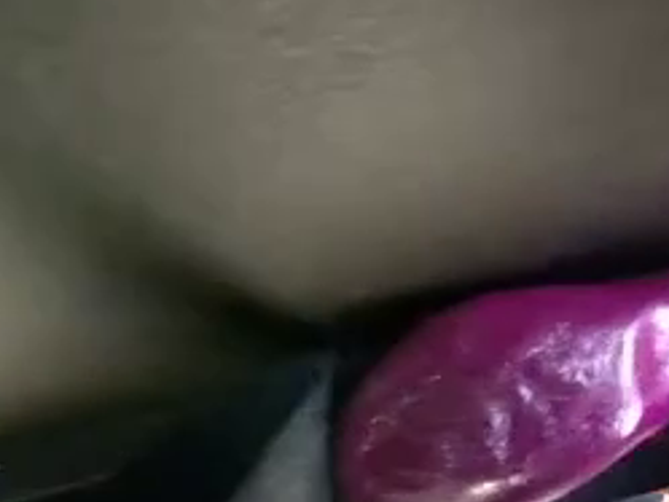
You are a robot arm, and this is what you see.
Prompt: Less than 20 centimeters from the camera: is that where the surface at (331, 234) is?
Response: yes

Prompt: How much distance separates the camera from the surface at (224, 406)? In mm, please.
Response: 87 millimeters

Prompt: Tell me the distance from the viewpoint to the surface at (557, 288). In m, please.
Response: 0.088 meters

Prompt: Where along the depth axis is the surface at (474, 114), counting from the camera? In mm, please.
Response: 62 millimeters

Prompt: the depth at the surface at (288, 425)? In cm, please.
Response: 8.5 centimeters

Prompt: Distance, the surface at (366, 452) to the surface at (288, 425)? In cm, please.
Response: 1.3 centimeters

